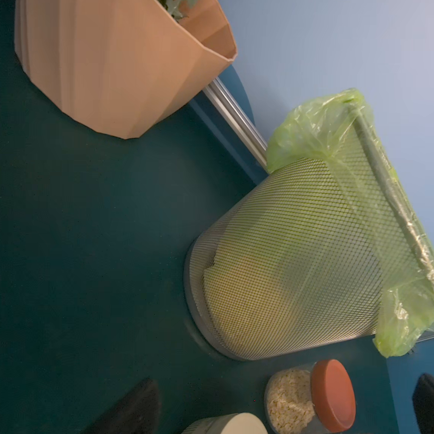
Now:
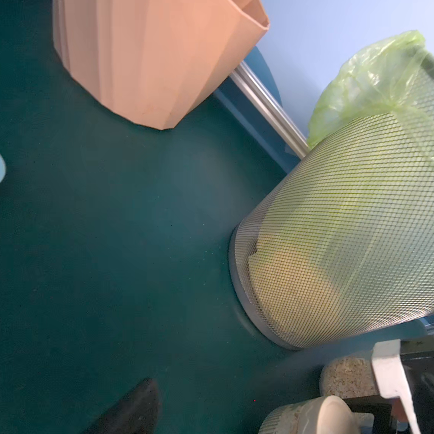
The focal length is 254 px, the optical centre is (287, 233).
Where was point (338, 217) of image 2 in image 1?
[281, 245]
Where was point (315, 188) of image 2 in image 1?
[264, 215]
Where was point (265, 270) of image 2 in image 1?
[219, 284]
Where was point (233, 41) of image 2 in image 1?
[196, 71]
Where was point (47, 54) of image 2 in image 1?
[6, 56]
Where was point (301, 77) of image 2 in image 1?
[274, 96]
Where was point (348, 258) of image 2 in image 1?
[288, 282]
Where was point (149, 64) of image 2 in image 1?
[112, 82]
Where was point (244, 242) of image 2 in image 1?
[202, 255]
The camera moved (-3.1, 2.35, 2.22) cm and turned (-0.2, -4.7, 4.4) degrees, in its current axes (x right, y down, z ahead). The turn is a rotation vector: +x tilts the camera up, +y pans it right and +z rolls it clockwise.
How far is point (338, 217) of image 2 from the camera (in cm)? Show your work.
Same point in image 1: (281, 245)
Lens distortion: small
With the camera's turn undone = (281, 245) rotated by (0.2, 4.7, -4.4) degrees = (303, 244)
Disparity in x = 303 - 338 = -35 px
Pixels from centre = 303 - 287 = 16 px
Depth = (focal length * move right - pixels from centre * move ahead) / disparity = (254 * (-3.1) - 16 * 2.22) / (-35) = (-787.4 - 35.52) / (-35) = -822.92 / (-35) = 23.5 cm
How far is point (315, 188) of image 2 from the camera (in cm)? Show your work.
Same point in image 1: (264, 215)
Lens distortion: small
With the camera's turn undone = (264, 215) rotated by (0.2, 4.7, -4.4) degrees = (284, 215)
Disparity in x = 284 - 315 = -31 px
Pixels from centre = 284 - 287 = -3 px
Depth = (focal length * move right - pixels from centre * move ahead) / disparity = (254 * (-3.1) - (-3) * 2.22) / (-31) = (-787.4 - (-6.66)) / (-31) = -780.74 / (-31) = 25.2 cm
